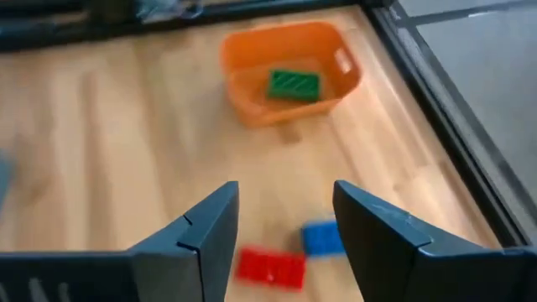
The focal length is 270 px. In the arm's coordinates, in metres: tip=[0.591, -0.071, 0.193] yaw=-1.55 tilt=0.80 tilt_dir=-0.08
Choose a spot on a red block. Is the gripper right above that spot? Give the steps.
Red block: at (270, 266)
Going straight down, the gripper lands at: (259, 245)
Offset right in the image ≈ 0.010 m
Offset up in the image ≈ -0.020 m
Image right, in the arm's axes = (cos(yaw), sin(yaw)) = (cos(-1.55), sin(-1.55)) = (0.021, -1.000)
Image up, in the arm's axes = (-sin(yaw), cos(yaw)) = (1.000, 0.021)
Move = offset right × image right + offset up × image up = 0.010 × (0.021, -1.000) + (-0.020) × (1.000, 0.021) = (-0.020, -0.010) m
Target = tip + move = (0.591, -0.071) + (-0.020, -0.010) = (0.571, -0.081) m
Distance to move = √((-0.020)² + (-0.010)²) = 0.022 m
Lined up (within 0.02 m)? 0.022 ≥ 0.02, so no
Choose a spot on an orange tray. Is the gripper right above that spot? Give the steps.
Orange tray: at (251, 113)
Going straight down, the gripper lands at: (259, 245)
Offset right in the image ≈ -0.013 m
Offset up in the image ≈ 0.136 m
Image right, in the arm's axes = (cos(yaw), sin(yaw)) = (cos(-1.55), sin(-1.55)) = (0.021, -1.000)
Image up, in the arm's axes = (-sin(yaw), cos(yaw)) = (1.000, 0.021)
Move = offset right × image right + offset up × image up = -0.013 × (0.021, -1.000) + 0.136 × (1.000, 0.021) = (0.136, 0.016) m
Target = tip + move = (0.591, -0.071) + (0.136, 0.016) = (0.727, -0.055) m
Distance to move = √(0.136² + 0.016²) = 0.137 m
Lined up (within 0.02 m)? 0.137 ≥ 0.02, so no
